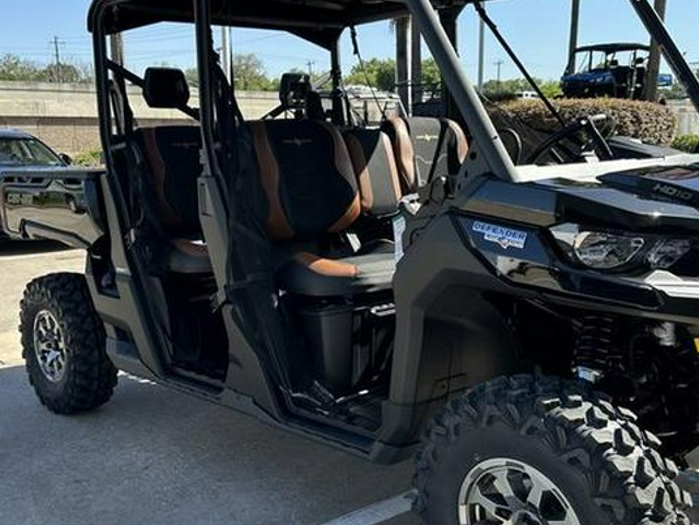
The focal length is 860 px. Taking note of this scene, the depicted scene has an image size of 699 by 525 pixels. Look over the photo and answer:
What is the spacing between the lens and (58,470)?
4.10 m

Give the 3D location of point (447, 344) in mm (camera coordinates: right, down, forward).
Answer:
(348, 290, 3055)

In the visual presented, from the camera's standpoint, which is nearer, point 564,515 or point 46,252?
point 564,515

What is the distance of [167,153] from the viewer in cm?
436

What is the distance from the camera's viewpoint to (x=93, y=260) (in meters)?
4.58

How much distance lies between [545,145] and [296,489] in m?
1.85

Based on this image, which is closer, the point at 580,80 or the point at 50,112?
the point at 50,112

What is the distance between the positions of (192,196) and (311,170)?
2.68 ft

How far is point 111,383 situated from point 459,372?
2.43m

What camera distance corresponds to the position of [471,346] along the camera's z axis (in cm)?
313

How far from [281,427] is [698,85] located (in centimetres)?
229

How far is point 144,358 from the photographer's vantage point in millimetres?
4271

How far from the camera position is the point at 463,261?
2662 mm

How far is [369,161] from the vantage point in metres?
4.17

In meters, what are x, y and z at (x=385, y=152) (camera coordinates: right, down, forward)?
(0.17, -0.53, 4.24)

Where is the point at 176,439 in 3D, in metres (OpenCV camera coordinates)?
(-0.91, 0.93, 4.48)

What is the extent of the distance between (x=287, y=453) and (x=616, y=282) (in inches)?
91.7

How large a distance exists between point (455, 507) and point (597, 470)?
1.69 feet

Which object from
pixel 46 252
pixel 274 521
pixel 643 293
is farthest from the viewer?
pixel 46 252

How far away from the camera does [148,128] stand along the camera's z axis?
449 centimetres

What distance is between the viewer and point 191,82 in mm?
3931

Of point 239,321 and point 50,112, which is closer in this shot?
point 239,321

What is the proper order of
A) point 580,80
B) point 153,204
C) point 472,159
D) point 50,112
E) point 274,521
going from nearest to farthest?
1. point 472,159
2. point 274,521
3. point 153,204
4. point 50,112
5. point 580,80
